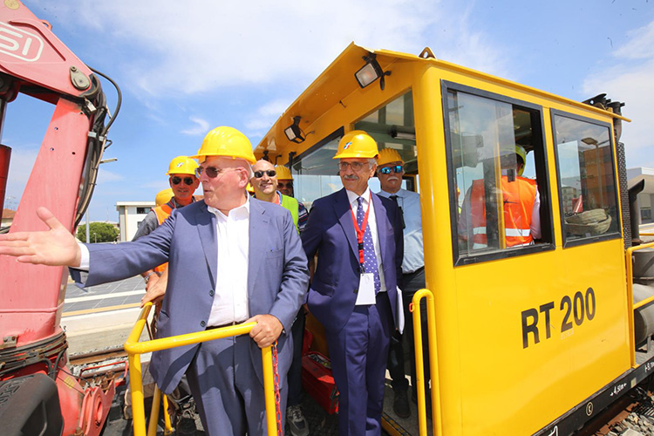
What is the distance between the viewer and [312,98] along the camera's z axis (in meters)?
2.71

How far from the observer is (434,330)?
1771mm

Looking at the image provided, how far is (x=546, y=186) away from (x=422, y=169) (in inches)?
43.1

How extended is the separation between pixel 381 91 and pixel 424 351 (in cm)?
183

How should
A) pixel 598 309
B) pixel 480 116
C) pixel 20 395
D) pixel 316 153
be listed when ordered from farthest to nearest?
pixel 316 153 → pixel 598 309 → pixel 480 116 → pixel 20 395

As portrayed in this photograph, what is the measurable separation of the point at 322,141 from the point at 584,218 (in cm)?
225

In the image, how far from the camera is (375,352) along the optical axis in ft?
6.69

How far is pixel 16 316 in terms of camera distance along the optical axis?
2.02 meters

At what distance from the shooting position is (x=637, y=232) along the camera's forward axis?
344 centimetres

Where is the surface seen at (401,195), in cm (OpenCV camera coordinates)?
(60, -18, 261)

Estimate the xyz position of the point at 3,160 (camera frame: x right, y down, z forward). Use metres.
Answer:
(-2.14, -0.38, 2.14)

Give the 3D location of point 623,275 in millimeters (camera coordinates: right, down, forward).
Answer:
(2619, 512, 2844)

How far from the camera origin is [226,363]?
1603 mm

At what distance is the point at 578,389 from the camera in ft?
7.92

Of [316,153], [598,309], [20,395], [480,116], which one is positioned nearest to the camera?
[20,395]

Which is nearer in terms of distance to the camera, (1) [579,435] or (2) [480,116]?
(2) [480,116]

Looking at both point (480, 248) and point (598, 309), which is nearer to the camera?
point (480, 248)

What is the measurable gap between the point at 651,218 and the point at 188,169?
48.8m

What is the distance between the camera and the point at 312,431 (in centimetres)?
246

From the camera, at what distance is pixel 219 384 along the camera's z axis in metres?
1.61

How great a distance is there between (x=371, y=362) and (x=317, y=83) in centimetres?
198

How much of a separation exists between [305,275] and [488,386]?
1.28 metres

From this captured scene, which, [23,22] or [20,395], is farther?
[23,22]
